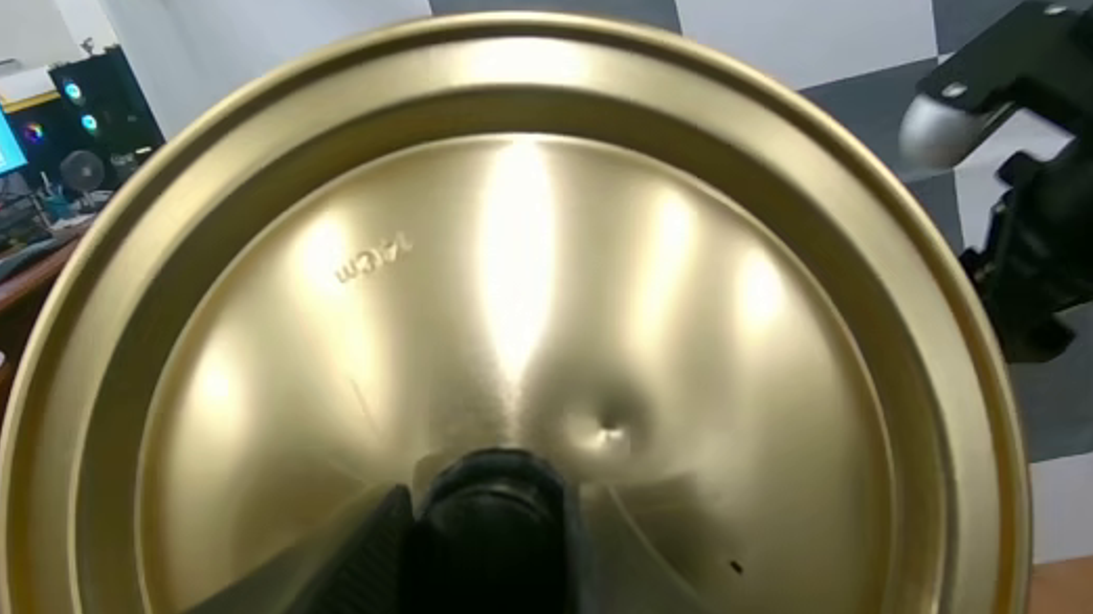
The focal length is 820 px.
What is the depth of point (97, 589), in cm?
14.5
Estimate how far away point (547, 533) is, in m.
0.120
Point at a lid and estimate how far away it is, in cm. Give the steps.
Location: (574, 239)
Endpoints: (43, 320), (1014, 421)
Apparent span = √((1014 − 43)² + (421 − 320)²) = 976 px
True span ≈ 17.2 cm
Depth = focal length × true span ÷ apparent span = 820 × 17.2 ÷ 976 = 14.5 cm
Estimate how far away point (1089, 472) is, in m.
0.604
